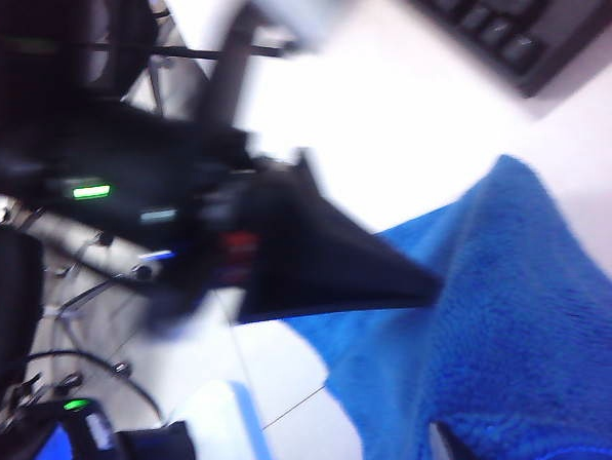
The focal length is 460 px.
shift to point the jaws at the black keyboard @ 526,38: right 5.5 inches and up 1.7 inches
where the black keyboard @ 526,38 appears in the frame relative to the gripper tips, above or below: above
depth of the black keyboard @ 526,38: 10.5 inches
